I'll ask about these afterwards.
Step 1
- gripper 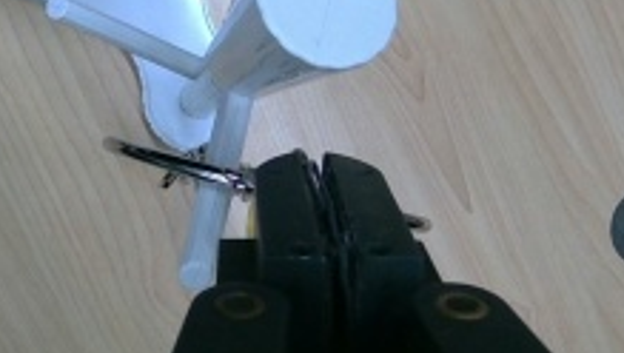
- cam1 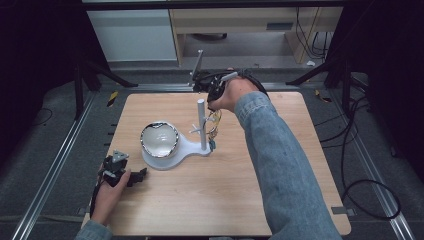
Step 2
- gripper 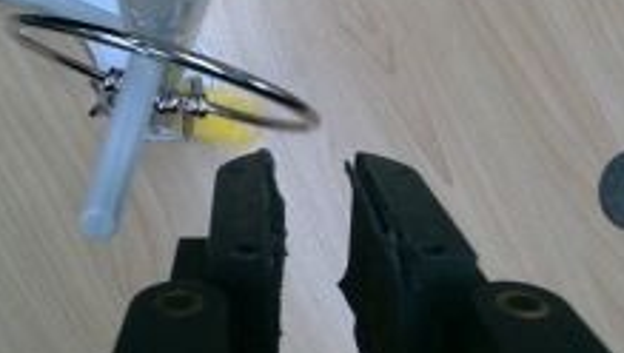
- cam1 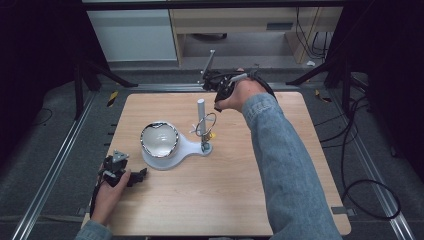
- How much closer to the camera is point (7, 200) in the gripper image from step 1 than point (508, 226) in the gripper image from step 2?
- 6.3 cm
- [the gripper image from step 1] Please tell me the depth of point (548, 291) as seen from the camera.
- 39.0 cm
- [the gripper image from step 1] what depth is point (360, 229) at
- 8.6 cm
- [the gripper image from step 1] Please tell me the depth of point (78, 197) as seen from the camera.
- 31.7 cm
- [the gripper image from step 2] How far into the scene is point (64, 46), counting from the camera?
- 30.6 cm
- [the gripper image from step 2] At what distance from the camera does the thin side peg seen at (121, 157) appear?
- 11.4 cm
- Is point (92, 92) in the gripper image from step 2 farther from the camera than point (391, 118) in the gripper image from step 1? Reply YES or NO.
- NO
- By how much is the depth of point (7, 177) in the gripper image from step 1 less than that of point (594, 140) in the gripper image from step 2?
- 7.4 cm
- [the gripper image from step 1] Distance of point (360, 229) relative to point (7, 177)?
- 27.6 cm
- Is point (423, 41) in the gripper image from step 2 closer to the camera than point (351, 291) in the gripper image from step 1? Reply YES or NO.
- NO
